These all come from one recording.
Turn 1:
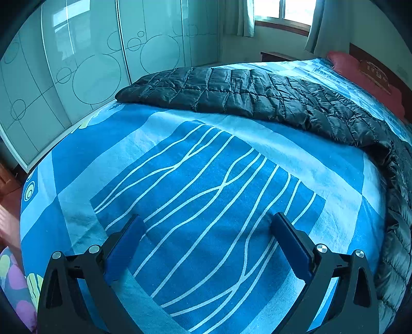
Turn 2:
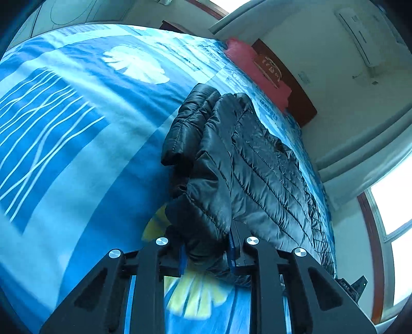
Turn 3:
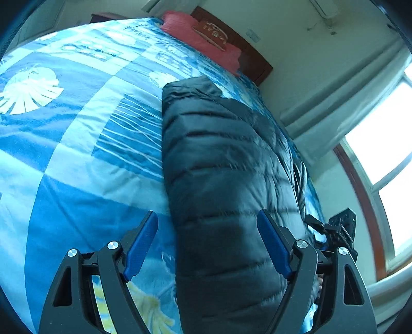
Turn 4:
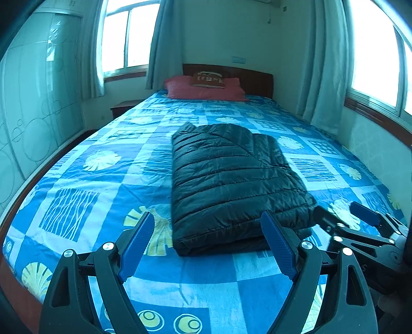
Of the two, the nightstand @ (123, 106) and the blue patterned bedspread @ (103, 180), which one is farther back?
The nightstand
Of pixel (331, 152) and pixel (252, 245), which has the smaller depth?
Pixel (252, 245)
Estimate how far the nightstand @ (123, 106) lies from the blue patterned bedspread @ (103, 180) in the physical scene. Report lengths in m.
1.585 m
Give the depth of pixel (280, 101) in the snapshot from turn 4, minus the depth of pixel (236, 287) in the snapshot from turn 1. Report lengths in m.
1.462 m
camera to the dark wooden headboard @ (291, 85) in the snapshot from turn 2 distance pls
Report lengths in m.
1.407 m
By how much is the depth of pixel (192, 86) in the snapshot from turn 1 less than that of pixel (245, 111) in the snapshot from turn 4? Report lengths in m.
0.852 m
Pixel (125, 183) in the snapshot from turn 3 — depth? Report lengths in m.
0.155 m
